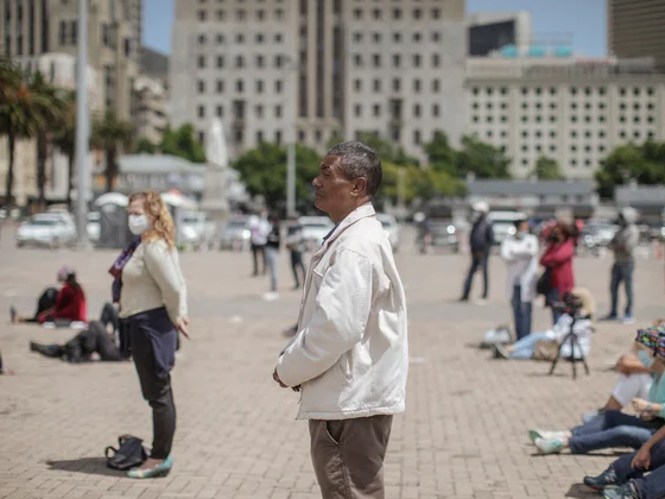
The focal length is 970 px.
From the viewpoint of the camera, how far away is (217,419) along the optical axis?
8.34m

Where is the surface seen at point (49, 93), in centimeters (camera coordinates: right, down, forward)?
(-1806, -996, 6211)

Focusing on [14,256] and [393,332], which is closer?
[393,332]

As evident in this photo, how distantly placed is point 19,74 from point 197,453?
131 ft

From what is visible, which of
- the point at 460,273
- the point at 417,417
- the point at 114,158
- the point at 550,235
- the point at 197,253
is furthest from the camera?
the point at 114,158

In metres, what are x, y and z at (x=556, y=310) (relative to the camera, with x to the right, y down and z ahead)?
(2.64, 0.72, 11.38)

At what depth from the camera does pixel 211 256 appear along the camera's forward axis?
37975mm

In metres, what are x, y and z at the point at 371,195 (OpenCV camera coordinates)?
(0.16, -0.22, 3.90)

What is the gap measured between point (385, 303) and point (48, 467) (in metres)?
3.71

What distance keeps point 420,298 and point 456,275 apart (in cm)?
809

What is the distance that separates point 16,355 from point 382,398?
9.01m

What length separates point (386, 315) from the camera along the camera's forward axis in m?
3.74

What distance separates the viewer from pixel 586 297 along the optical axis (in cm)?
1091

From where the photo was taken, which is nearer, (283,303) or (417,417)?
(417,417)

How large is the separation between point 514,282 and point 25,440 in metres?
7.20

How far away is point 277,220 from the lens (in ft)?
70.5

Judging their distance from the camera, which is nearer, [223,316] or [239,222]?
[223,316]

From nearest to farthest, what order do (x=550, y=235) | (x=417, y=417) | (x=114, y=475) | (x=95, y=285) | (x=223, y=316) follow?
(x=114, y=475) < (x=417, y=417) < (x=550, y=235) < (x=223, y=316) < (x=95, y=285)

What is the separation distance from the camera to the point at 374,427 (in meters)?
3.76

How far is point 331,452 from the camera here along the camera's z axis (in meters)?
3.75

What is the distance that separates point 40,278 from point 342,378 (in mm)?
21288

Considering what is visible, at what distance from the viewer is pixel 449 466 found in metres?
6.82

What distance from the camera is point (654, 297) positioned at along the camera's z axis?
21.1m
